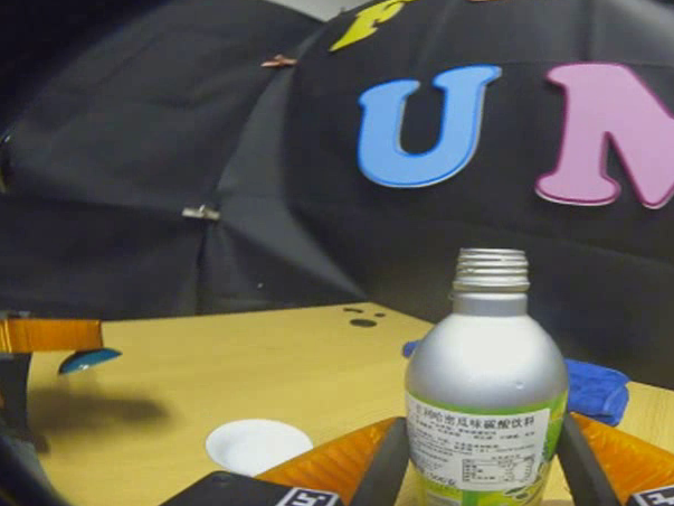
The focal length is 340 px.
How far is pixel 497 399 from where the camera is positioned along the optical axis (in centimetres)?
8.8

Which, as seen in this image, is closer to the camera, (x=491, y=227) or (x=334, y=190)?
(x=491, y=227)

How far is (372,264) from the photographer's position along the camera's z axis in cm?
76.4

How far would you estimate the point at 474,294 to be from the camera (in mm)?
110

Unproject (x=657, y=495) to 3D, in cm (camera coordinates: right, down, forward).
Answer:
(7.0, 6.8, 3.1)

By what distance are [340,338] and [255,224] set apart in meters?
0.42

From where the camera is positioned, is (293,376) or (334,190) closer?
(293,376)

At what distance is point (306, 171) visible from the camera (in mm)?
767

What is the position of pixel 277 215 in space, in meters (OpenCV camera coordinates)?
(-0.153, -0.105, 0.811)

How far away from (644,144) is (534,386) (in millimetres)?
450

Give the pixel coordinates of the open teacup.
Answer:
(257,443)

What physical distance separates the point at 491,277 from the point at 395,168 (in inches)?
23.25

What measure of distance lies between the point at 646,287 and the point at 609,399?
18.9cm

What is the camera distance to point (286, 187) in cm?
78.5

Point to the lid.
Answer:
[89, 359]

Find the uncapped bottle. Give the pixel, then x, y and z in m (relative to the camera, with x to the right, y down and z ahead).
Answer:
[486,373], at (0.046, 0.043, 0.093)

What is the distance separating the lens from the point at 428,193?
60.6 cm

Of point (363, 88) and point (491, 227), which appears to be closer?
point (491, 227)

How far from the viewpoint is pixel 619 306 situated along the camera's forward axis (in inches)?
13.60

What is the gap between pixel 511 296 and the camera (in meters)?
0.10
